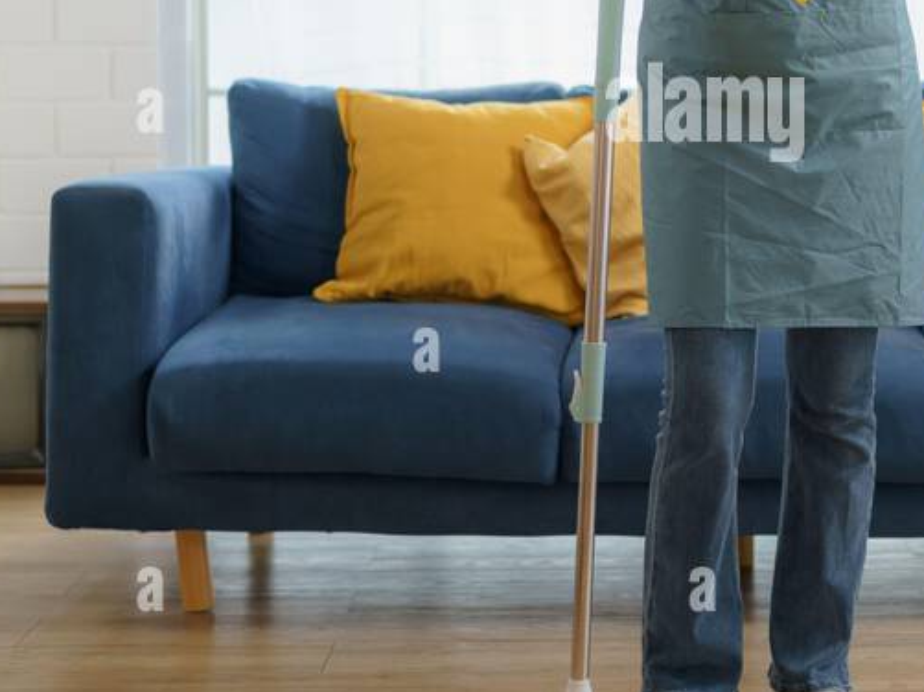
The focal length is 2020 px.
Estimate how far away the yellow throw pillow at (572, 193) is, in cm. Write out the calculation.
Edges: (622, 103), (636, 317)
Physical size: about 36.0 cm
Apparent size = sqrt((636 - 622)^2 + (317 - 103)^2) = 214 px
Depth = focal length * physical size / apparent size = 2020 * 36.0 / 214 = 339.8 cm
